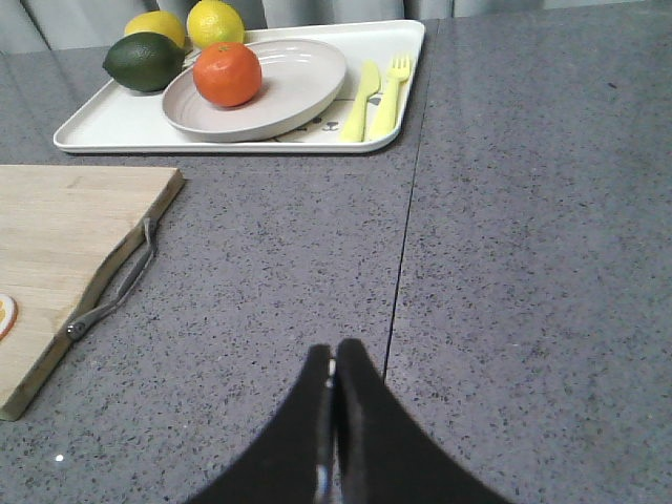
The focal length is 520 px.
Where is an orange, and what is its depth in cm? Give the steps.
Location: (227, 68)
Endpoints: (193, 74), (260, 74)
Size in the image = 260 - 193 = 67 px
Physical size ≈ 6.8 cm
Depth = focal length × physical size / size in the image = 520 × 6.8 / 67 = 52.8 cm
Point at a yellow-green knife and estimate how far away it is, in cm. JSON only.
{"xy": [370, 84], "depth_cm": 54.9}
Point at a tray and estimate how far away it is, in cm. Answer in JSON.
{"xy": [120, 120], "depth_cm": 58.6}
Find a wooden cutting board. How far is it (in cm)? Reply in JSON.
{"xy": [70, 219], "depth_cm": 43.8}
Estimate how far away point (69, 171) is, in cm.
49.7
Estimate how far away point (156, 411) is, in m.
0.309
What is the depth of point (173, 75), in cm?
61.7
